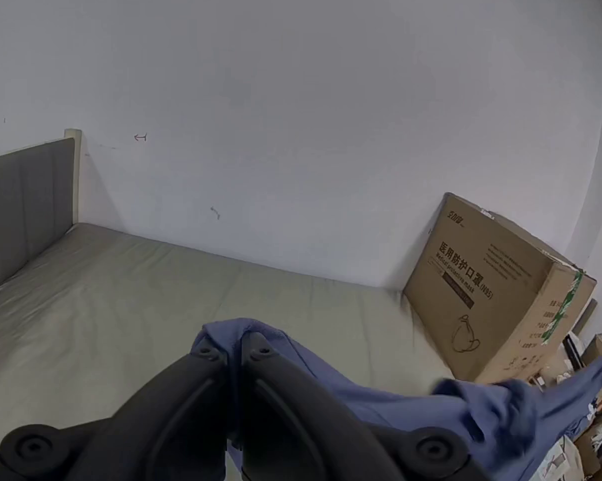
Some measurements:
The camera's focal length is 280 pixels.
In this image, the depth of the point at (373, 188) is roughly 108 centimetres.
For the point at (54, 343) versus the point at (95, 407), the deeper object is the point at (54, 343).
The photo places the point at (406, 203) at a depth of 114 centimetres.
From where the picture was taken, the point at (184, 247) is about 105 centimetres away.
From the viewpoint of this photo, the point at (344, 237) is 116 centimetres away.
The estimated depth of the point at (55, 101) from the camera is 71 centimetres.
